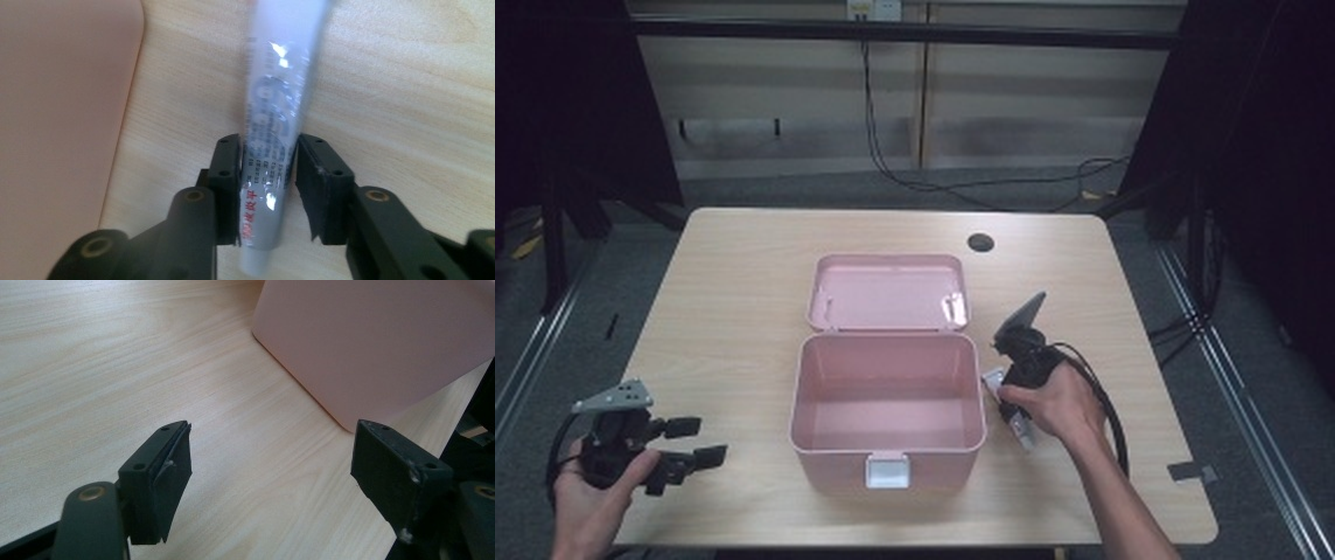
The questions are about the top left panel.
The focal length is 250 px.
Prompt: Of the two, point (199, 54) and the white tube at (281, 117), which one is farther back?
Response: point (199, 54)

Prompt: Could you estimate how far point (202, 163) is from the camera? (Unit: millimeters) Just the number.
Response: 123

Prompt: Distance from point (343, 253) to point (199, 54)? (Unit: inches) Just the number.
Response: 4.7

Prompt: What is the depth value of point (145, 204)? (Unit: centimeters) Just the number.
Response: 13.4

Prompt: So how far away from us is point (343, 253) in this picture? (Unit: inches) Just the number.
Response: 5.0

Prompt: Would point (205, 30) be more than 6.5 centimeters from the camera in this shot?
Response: Yes

